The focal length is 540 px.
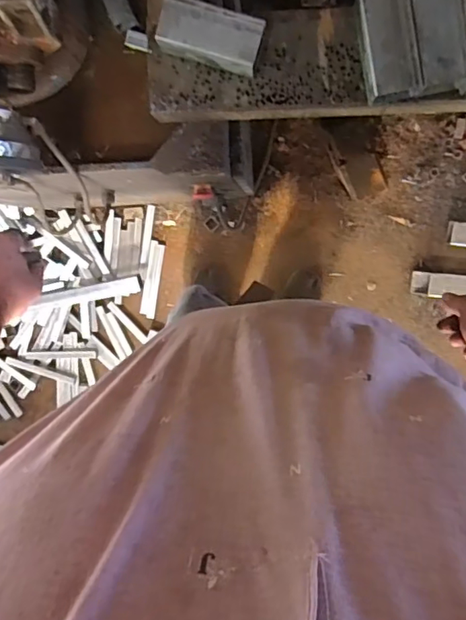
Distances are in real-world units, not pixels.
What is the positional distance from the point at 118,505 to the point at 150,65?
467mm

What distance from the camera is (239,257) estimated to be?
54.84 inches

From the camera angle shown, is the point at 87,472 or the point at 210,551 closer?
the point at 210,551

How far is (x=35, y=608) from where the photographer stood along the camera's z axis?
202 millimetres

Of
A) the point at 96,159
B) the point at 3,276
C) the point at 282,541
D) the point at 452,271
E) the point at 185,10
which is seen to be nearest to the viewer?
the point at 282,541

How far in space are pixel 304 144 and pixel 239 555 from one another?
1.210m

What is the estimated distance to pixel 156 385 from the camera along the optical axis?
0.344 metres

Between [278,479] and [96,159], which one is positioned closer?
[278,479]

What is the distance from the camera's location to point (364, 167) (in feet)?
4.061

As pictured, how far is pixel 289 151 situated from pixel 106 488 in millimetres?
1173

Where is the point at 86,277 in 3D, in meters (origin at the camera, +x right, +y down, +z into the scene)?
(-0.375, -0.084, 1.372)

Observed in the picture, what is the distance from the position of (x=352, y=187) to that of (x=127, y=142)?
2.203 feet

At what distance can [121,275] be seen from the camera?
1390 mm

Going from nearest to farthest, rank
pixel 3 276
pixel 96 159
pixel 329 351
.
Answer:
pixel 329 351 → pixel 3 276 → pixel 96 159

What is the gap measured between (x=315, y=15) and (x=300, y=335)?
34.7 cm

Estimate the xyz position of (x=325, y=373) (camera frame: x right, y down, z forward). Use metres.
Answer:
(0.059, 0.040, 0.343)

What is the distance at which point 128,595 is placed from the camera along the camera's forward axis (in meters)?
0.208

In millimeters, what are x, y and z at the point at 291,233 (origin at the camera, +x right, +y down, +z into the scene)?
(149, -197, 1364)

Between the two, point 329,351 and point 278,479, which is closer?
point 278,479

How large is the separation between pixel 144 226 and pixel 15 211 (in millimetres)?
305

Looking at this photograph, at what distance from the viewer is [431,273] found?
133.2cm

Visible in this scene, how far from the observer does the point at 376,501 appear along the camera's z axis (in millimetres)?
238

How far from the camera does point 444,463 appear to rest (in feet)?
0.848
